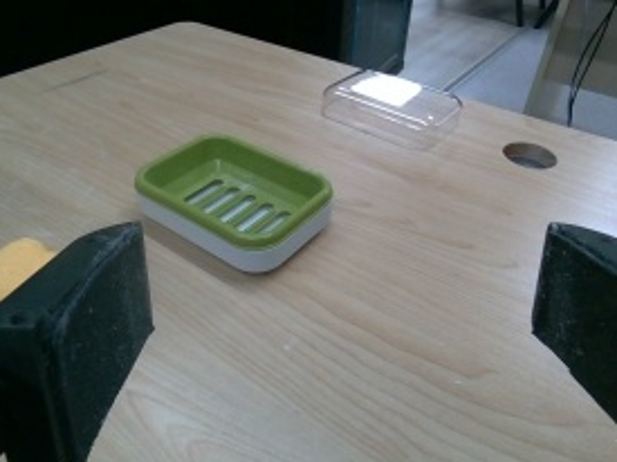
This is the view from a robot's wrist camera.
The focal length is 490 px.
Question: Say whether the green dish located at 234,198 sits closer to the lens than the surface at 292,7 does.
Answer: Yes

